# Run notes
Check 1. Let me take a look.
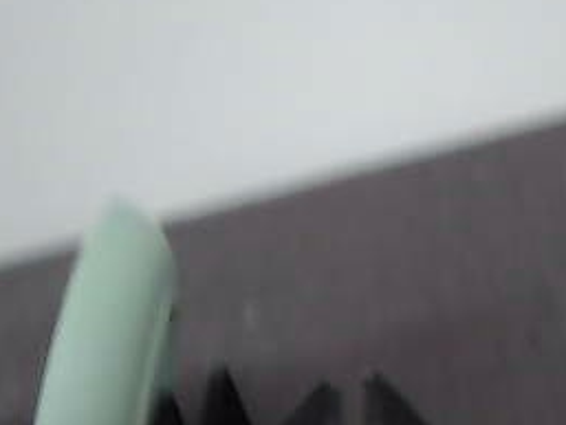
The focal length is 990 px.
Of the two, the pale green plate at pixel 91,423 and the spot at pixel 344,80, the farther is the spot at pixel 344,80.
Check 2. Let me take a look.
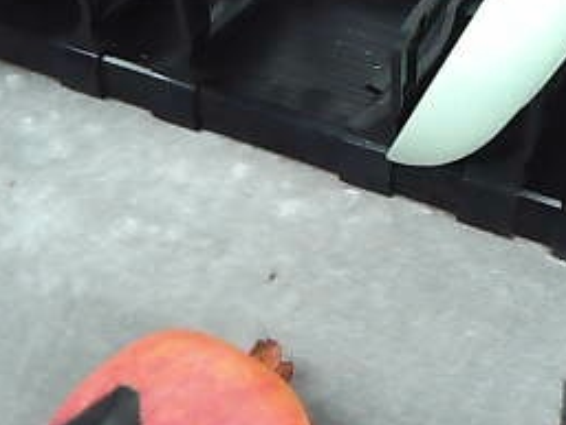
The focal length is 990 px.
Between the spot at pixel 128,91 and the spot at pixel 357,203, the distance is 0.116 m.
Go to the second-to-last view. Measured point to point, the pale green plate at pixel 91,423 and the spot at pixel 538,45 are 0.531 m apart.
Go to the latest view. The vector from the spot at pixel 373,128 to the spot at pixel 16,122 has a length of 0.162 m.
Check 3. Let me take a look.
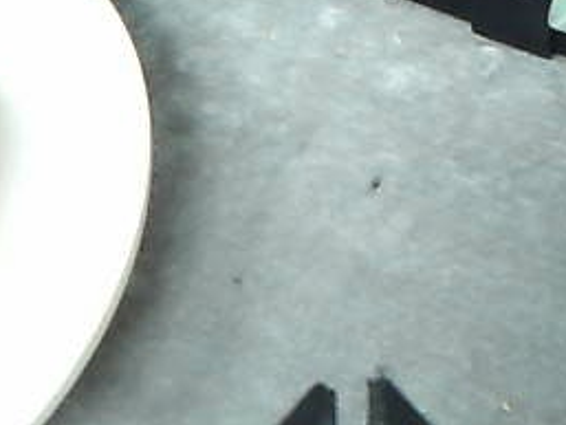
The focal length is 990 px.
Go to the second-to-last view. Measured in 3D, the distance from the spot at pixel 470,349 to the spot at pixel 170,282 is 0.114 m.
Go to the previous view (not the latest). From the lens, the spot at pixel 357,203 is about 0.390 m away.
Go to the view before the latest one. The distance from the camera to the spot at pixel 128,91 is 0.434 m.
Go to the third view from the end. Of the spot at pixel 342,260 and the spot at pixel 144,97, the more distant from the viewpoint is the spot at pixel 144,97.
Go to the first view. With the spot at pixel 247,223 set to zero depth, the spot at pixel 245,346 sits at -0.146 m.
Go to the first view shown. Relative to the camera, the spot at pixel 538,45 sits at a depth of 0.751 m.
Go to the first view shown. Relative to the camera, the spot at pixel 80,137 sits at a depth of 0.799 m.
